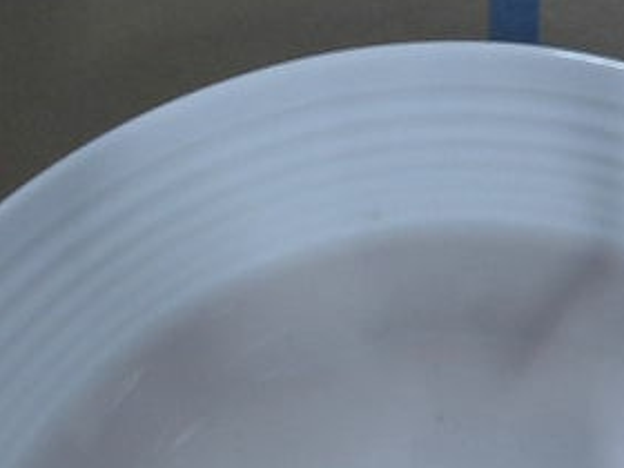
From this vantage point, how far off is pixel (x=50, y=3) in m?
Roughly 0.214 metres from the viewpoint.
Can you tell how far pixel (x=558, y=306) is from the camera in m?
Pixel (x=558, y=306) sits about 0.189 metres away.
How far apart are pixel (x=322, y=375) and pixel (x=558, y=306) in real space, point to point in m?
approx 0.043 metres
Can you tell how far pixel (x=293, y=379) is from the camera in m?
Approximately 0.195 metres.
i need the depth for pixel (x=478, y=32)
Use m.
The depth is 0.207 metres.
